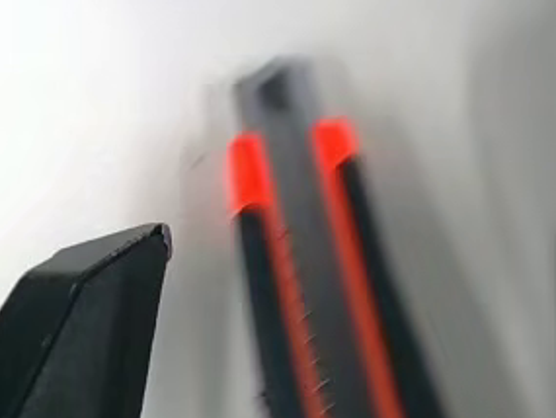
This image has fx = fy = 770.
pixel column 0, row 346 camera depth	0.07 meters.
pixel column 459, row 188 camera depth	0.15 meters.
pixel column 268, row 176 camera depth	0.15 meters.
pixel column 393, row 157 camera depth	0.16 meters.
pixel column 475, row 63 camera depth	0.17 meters.
pixel column 79, row 141 camera depth	0.16 meters.
pixel column 39, row 313 depth	0.08 meters.
real distance pixel column 79, row 141 to pixel column 475, row 63	0.09 meters.
